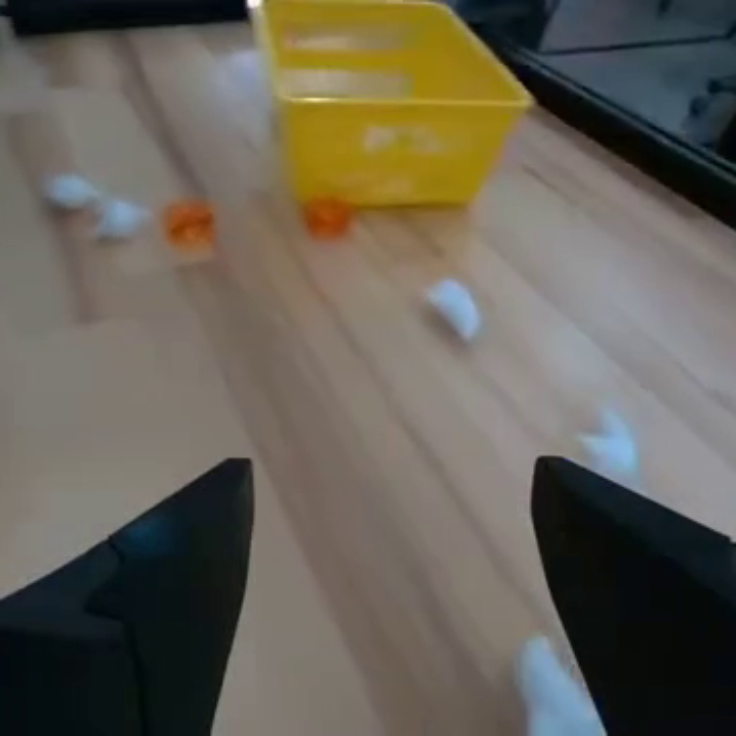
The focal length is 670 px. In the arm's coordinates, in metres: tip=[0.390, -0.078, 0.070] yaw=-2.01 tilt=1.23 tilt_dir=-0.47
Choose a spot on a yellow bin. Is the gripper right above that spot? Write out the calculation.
Yellow bin: pixel (364, 154)
Going straight down, the gripper lands at: (351, 687)
Offset right in the image: about 0.008 m
Offset up in the image: about 0.217 m
Image right, in the arm's axes = (cos(yaw), sin(yaw)) = (cos(-2.01), sin(-2.01)) = (-0.425, -0.905)
Image up, in the arm's axes = (-sin(yaw), cos(yaw)) = (0.905, -0.425)
Move = offset right * image right + offset up * image up = 0.008 * (-0.425, -0.905) + 0.217 * (0.905, -0.425) = (0.193, -0.099) m
Goal = tip + move = (0.390, -0.078) + (0.193, -0.099) = (0.583, -0.177) m
Length of the move = sqrt(0.193^2 + (-0.099)^2) = 0.217 m
Lined up (within 0.02 m)? 0.217 >= 0.02, so no
